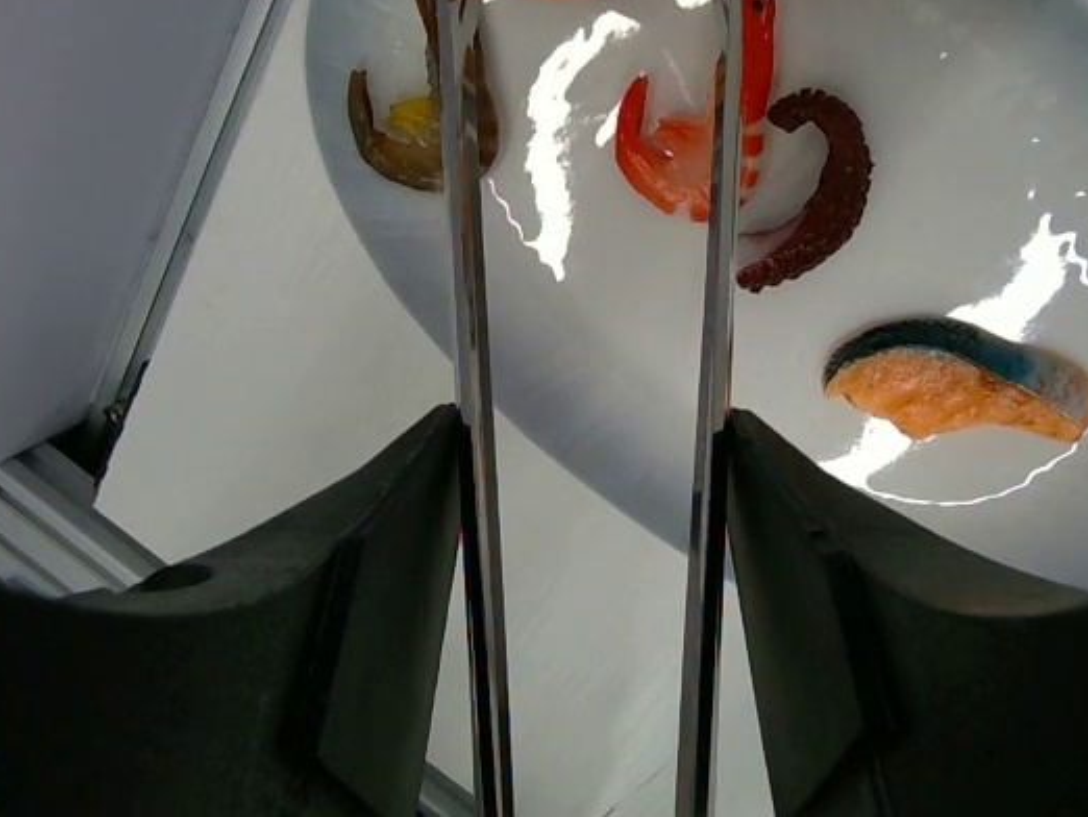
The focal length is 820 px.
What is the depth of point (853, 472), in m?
0.27
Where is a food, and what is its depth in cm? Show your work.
Pixel: (932, 374)
Endpoints: (961, 427), (964, 323)
Apparent span = sqrt((964 - 961)^2 + (427 - 323)^2) = 104 px
Real span: about 3.2 cm
Depth = focal length * real span / apparent span = 820 * 3.2 / 104 = 25.2 cm
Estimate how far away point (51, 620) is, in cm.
4.2
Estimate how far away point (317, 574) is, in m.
0.07
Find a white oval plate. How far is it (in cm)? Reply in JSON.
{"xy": [1061, 207], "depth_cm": 22.7}
